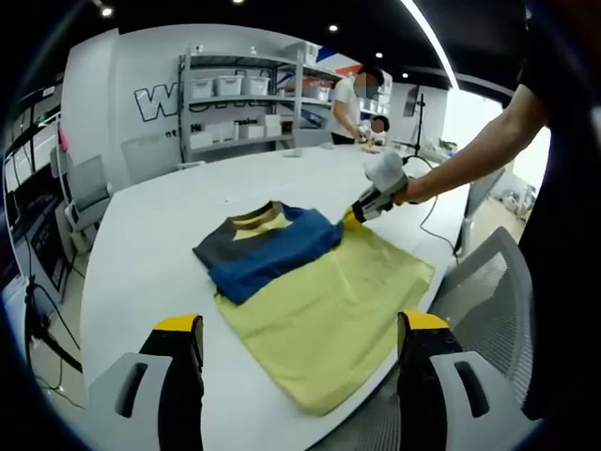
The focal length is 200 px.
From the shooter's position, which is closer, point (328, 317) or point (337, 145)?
point (328, 317)

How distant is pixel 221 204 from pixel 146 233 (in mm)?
247

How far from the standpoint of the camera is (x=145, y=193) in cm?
66.4

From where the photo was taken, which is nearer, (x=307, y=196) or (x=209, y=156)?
(x=307, y=196)

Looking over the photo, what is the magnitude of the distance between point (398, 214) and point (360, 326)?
1.370ft

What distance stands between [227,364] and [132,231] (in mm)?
481

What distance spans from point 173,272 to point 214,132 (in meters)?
2.27

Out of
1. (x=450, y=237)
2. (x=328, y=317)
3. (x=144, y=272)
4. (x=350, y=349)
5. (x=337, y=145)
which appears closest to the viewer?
(x=350, y=349)

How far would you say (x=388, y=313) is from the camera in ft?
0.90

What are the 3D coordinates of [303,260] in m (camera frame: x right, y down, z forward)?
(-0.001, 0.066, 0.370)

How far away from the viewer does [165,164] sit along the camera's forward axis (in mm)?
2049

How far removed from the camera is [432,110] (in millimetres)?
4079

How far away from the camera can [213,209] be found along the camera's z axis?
0.54 meters

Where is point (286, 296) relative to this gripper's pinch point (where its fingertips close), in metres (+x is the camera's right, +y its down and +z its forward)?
(-0.025, 0.061, 0.175)

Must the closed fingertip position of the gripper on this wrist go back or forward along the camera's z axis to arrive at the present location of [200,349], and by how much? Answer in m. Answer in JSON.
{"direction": "back", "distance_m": 0.041}

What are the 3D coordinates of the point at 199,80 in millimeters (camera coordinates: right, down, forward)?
(-1114, -1539, 1485)

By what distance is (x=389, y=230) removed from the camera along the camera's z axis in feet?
1.60

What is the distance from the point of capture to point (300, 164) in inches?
39.36

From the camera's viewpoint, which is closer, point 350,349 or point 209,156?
point 350,349

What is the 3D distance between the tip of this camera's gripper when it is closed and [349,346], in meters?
0.16

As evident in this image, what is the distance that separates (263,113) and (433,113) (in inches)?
184.68

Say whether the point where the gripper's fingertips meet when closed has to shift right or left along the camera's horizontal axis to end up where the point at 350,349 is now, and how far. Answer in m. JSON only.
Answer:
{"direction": "right", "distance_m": 0.064}

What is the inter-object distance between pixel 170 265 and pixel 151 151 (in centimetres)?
245.4

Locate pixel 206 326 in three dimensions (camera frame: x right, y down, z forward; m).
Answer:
(-0.143, 0.147, 0.238)

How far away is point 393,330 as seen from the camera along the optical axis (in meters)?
0.25

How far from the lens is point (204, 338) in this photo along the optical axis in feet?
0.72

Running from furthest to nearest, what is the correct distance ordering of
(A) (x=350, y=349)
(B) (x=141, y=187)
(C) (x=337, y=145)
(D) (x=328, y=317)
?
(C) (x=337, y=145) → (B) (x=141, y=187) → (D) (x=328, y=317) → (A) (x=350, y=349)
